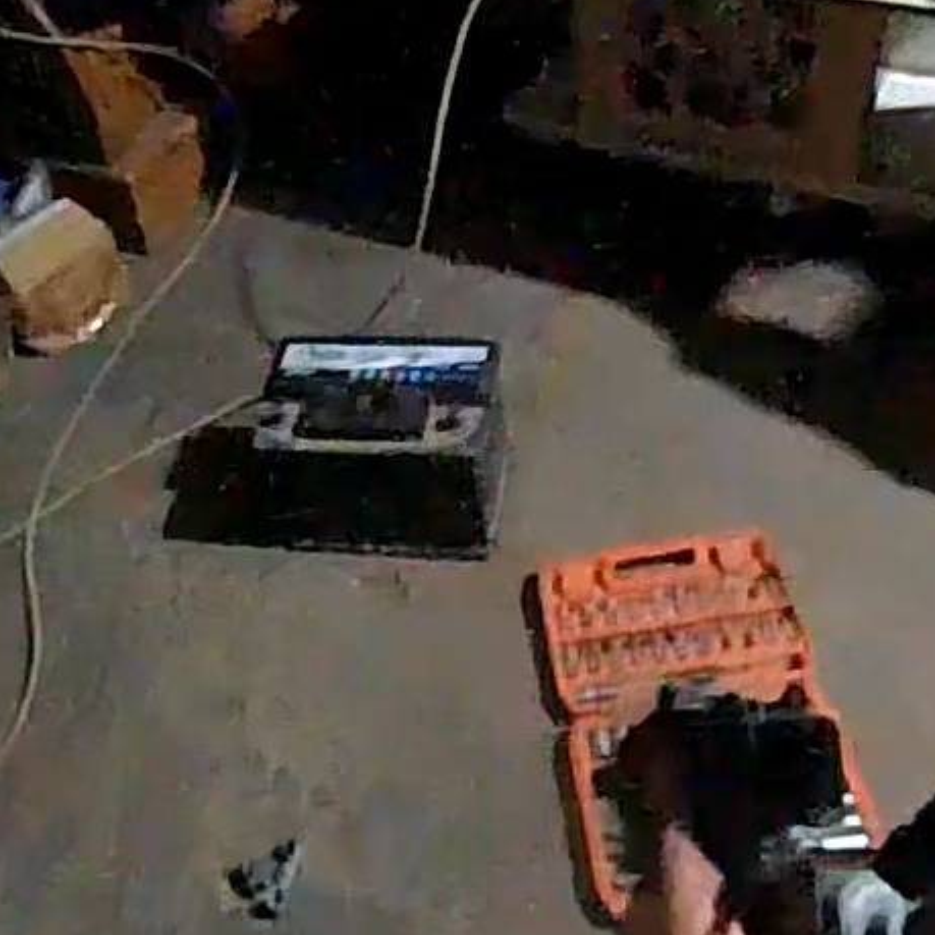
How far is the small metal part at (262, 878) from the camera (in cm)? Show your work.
Edge pixels: (275, 843), (275, 920)
Physical size ≈ 7.1 cm
Size in pixels = 920 - 843 = 77 px
Focal length ≈ 1220 px
Distance = focal length * physical size / size in pixels = 1220 * 7.1 / 77 = 112.5 cm
